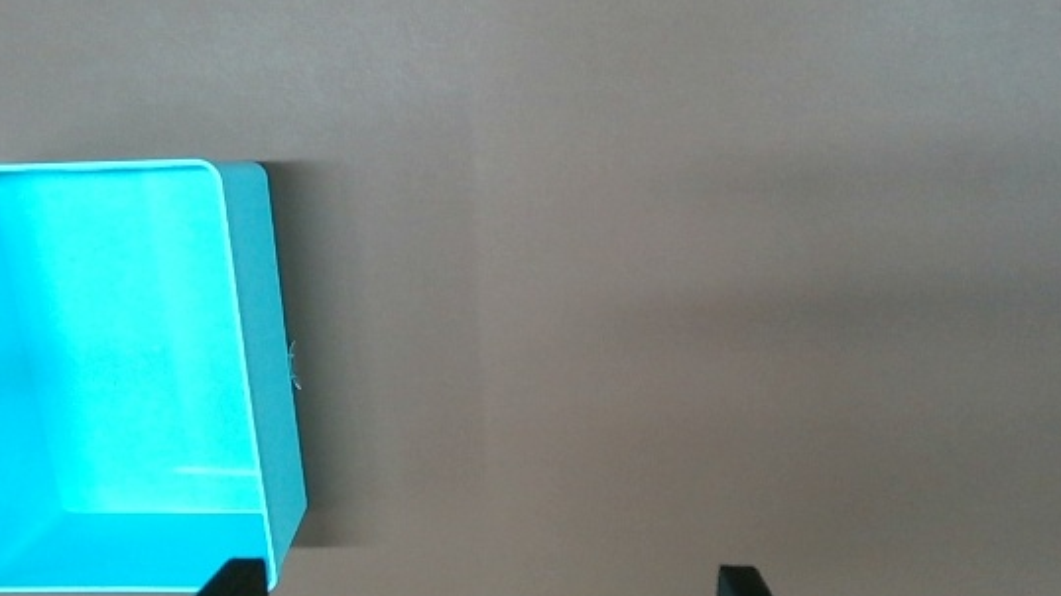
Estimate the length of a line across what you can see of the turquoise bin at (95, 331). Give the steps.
Physical span: about 33.2 cm
Edge pixels: (97, 164), (110, 591)
Span in the image = sqrt((110 - 97)^2 + (591 - 164)^2) = 427 px
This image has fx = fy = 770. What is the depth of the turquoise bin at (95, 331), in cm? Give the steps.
Distance = focal length * physical span / span in the image = 770 * 33.2 / 427 = 59.9 cm
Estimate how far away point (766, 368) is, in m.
0.614
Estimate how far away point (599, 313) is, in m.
0.606
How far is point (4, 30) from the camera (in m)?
0.563
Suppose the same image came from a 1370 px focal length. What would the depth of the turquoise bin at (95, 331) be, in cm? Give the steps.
Distance = focal length * physical span / span in the image = 1370 * 33.2 / 427 = 106.5 cm
